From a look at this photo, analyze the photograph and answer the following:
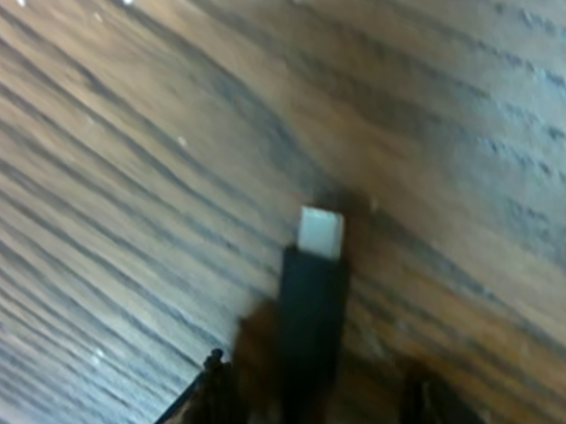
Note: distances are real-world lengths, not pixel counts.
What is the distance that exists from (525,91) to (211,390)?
0.069 meters

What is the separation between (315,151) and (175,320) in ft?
0.133

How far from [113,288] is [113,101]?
34 mm

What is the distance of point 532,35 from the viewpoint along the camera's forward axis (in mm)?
87

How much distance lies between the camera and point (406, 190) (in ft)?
0.308

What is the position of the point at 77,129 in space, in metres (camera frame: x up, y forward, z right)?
(0.015, 0.103, -0.036)

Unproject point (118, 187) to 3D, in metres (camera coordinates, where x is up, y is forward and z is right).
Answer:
(0.005, 0.103, -0.029)

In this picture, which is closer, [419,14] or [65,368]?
[419,14]

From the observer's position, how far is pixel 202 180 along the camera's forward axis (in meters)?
0.100

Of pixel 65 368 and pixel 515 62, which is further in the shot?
pixel 65 368

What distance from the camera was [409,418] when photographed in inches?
3.83

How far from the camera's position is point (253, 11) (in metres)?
0.094

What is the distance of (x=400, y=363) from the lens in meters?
0.098

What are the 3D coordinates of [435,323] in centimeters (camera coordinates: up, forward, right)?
(-2.0, 9.6, 2.7)

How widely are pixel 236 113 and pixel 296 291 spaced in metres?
0.033

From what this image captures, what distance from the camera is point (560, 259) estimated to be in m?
0.091

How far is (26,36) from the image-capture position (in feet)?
0.334

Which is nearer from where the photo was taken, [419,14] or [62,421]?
[419,14]

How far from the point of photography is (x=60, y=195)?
105mm

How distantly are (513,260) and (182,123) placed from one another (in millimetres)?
62

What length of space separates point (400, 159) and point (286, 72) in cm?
2.5
